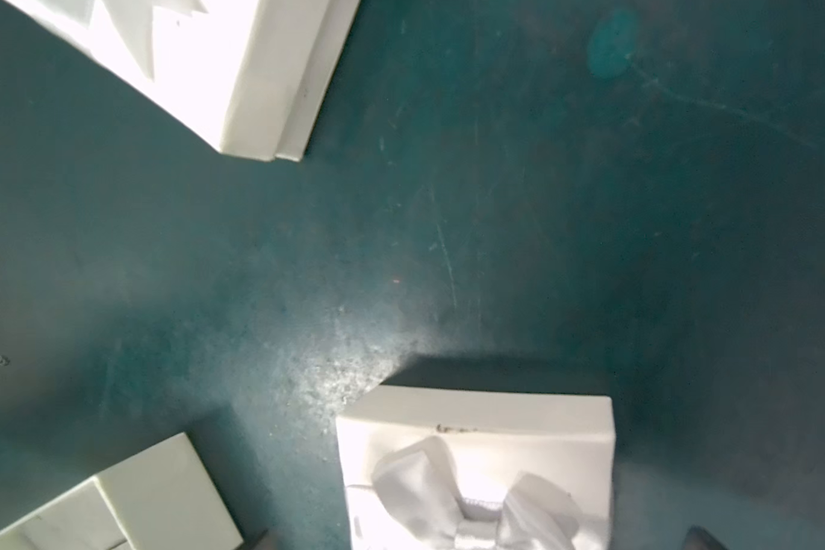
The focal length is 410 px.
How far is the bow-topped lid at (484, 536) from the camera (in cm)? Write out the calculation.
Real span ≈ 7.1 cm
Edge pixels: (350, 527), (608, 546)
Span in the image = √((608 - 350)² + (546 - 527)²) = 259 px
Distance = focal length × real span / span in the image = 410 × 7.1 / 259 = 11.2 cm
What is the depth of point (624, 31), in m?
0.102
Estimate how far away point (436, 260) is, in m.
0.125
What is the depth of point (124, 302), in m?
0.160
